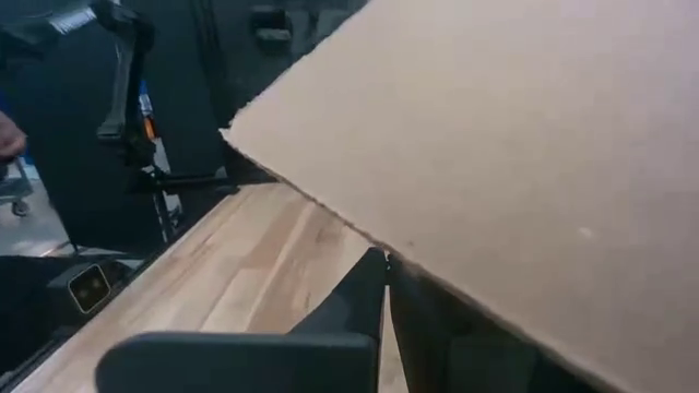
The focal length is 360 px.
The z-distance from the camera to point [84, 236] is 184.4 cm.
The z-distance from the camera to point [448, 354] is 5.6 cm.
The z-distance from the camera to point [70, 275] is 39.5 cm.
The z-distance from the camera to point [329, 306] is 6.7 cm.
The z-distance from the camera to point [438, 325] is 6.2 cm.
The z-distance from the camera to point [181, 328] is 36.4 cm.
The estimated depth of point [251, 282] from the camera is 43.5 cm.
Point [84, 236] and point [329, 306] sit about 226.6 cm from each other.
